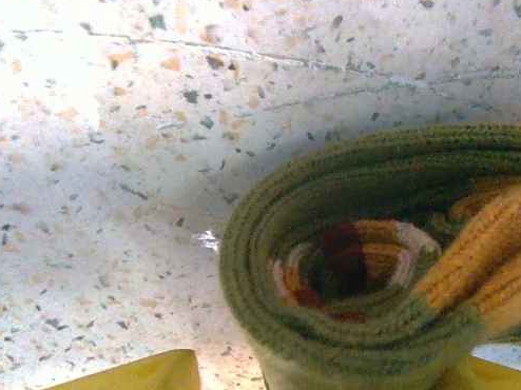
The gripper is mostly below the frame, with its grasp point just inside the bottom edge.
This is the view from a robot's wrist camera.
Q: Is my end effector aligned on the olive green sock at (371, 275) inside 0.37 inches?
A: No
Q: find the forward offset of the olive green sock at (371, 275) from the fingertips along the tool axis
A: Around 11 millimeters
